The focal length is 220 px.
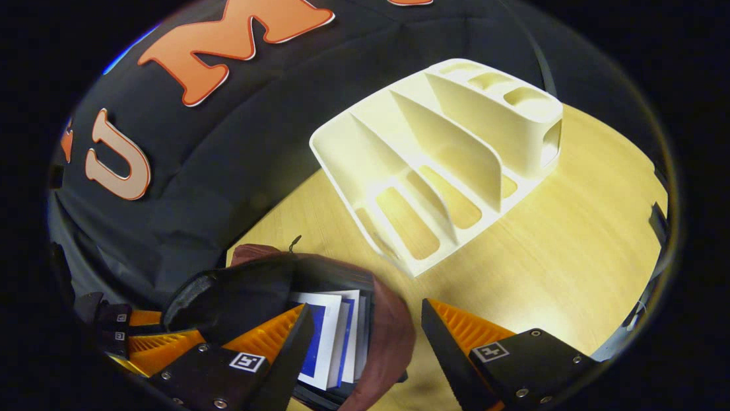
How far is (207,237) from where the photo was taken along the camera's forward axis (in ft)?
1.82

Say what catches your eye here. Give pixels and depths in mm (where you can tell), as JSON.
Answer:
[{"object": "white bookshelf", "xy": [442, 166], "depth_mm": 380}, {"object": "schoolbag", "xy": [251, 298]}, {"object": "tabletop", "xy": [548, 240]}]

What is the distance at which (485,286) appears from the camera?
24.1 cm

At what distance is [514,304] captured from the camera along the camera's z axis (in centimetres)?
20.3

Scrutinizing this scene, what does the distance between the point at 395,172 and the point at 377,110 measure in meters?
0.14

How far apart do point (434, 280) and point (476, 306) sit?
0.08 metres

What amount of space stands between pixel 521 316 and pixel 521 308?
1.3 cm

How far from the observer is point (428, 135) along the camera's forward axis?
1.082ft

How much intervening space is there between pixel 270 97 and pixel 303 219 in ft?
1.09

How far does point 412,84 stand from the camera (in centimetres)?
31.2

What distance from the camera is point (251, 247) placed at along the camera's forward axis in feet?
1.18

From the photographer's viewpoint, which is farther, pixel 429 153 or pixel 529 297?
pixel 429 153

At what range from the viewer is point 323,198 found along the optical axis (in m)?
0.52

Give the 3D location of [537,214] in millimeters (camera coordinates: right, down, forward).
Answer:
(265, 10, 249)

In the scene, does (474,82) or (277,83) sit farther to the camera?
(277,83)

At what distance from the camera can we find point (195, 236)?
0.53 meters

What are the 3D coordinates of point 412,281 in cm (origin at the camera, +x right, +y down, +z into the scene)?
(7.2, 12.6, 29.4)

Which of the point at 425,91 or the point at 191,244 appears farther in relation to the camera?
the point at 191,244
